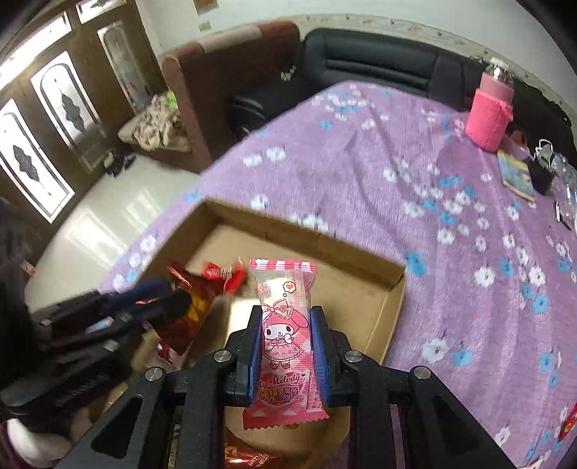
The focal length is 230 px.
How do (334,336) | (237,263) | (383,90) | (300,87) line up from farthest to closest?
(300,87)
(383,90)
(237,263)
(334,336)

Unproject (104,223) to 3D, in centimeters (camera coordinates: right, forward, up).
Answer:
(-162.9, 155.0, 13.9)

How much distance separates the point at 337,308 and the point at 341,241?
55 mm

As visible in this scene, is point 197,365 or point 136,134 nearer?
point 197,365

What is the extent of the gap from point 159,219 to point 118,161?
265.8 cm

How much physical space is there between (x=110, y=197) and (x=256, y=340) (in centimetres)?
246.2

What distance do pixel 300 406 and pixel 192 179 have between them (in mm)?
1735

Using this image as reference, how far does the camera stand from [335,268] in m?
0.20

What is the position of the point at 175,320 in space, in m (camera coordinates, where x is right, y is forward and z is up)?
(-0.077, 0.134, -0.057)

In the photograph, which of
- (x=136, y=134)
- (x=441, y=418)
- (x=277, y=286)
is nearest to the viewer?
(x=441, y=418)

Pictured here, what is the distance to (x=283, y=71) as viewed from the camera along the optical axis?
3.922 feet

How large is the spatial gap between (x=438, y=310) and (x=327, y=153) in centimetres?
23.1

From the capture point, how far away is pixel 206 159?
4.266 feet

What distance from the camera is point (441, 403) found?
4.6 centimetres

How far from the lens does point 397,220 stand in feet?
0.72

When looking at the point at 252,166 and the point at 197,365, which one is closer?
the point at 197,365

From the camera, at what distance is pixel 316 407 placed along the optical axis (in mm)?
84

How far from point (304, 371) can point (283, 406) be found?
2.0 centimetres

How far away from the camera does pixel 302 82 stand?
1.16 metres

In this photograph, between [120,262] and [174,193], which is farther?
[174,193]

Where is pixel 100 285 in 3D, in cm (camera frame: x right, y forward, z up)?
(-24.2, 21.6, -6.0)

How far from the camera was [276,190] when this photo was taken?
0.26 metres

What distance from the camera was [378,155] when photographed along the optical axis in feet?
0.92
